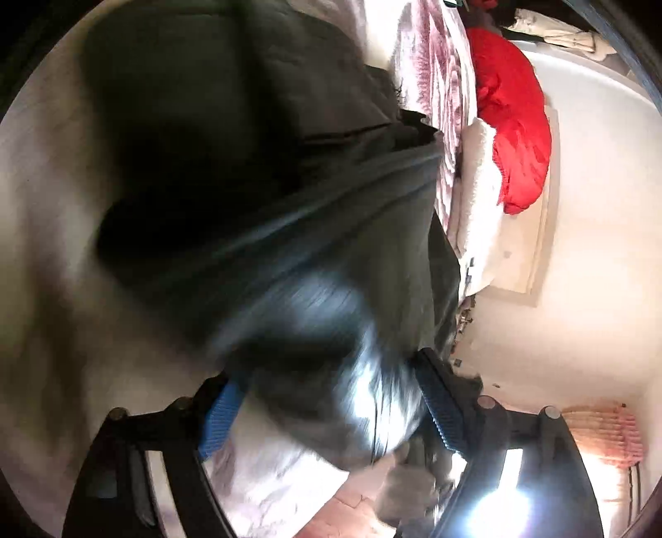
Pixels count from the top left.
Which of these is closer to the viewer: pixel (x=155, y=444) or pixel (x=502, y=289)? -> Pixel (x=155, y=444).
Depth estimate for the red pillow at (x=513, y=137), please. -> 0.716 m.
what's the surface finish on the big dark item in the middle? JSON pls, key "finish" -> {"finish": "shiny, leather-like, with folds"}
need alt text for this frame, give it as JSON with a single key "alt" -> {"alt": "Wrist camera view of a gripper at a shiny black garment on a bed, with a red bundle and a pale wall behind"}
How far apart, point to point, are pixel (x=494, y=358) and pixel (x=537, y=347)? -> 0.322 m.
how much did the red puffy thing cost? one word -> Unknown
